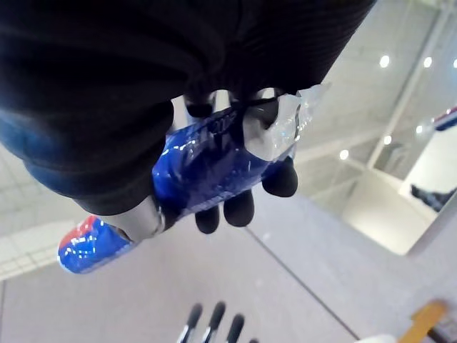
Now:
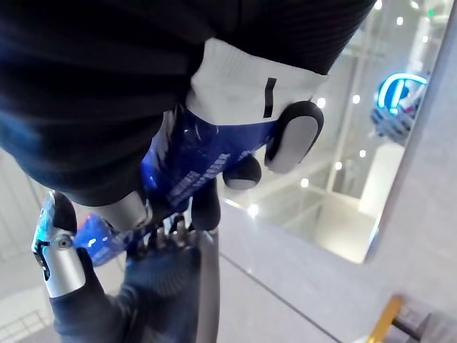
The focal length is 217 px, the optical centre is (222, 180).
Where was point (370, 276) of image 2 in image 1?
[409, 272]
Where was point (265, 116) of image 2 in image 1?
moved
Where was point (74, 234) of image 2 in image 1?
moved
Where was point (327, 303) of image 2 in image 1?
[345, 289]
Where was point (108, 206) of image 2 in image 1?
on the gripper
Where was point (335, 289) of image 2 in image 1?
[359, 277]
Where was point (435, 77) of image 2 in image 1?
out of view
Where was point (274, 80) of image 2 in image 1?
moved
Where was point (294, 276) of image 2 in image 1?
[311, 254]
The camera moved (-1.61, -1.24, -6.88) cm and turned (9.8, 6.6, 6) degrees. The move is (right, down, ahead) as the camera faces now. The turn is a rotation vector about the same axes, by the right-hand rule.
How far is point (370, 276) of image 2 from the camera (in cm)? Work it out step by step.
Match in image 1: (409, 272)
Lens distortion: small
Corrected for the turn = (409, 272) rotated by (-9.8, -6.6, -6) degrees = (392, 289)
Parallax in x = 392 - 370 = 22 px
Pixels from centre = 392 - 222 = 170 px
Depth = (focal length * move right - pixels from centre * move ahead) / parallax = (217 * (-1.61) - 170 * (-6.88)) / 22 = (-349.37 - (-1169.6)) / 22 = 820.23 / 22 = 37.3 cm
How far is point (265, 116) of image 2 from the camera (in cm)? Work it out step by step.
Match in image 1: it moved, so can't triangulate
Estimated depth ~ 8.6 cm
